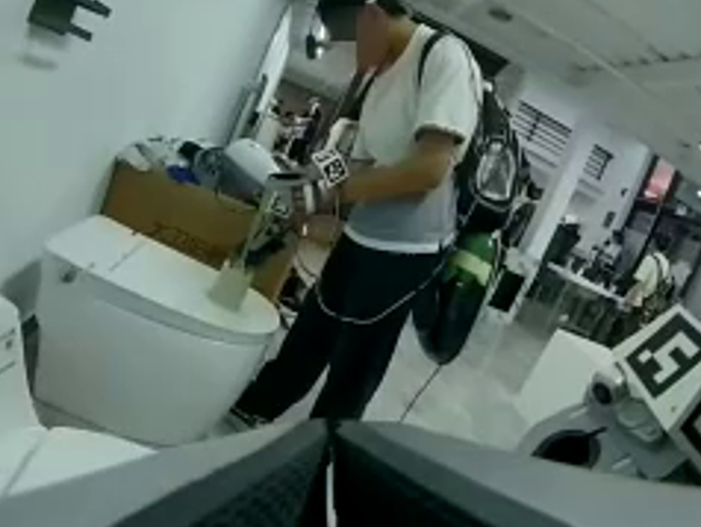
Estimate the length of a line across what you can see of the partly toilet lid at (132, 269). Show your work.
Physical size: about 65.6 cm
Endpoints: (58, 234), (269, 334)
Apparent size = sqrt((269 - 58)^2 + (334 - 234)^2) = 233 px
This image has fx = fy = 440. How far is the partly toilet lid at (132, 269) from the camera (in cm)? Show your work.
Depth = focal length * physical size / apparent size = 440 * 65.6 / 233 = 123.9 cm
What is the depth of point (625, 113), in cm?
408.4
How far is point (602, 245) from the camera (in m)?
4.300
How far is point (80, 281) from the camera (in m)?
1.058
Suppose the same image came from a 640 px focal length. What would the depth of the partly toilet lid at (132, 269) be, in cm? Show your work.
Depth = focal length * physical size / apparent size = 640 * 65.6 / 233 = 180.2 cm
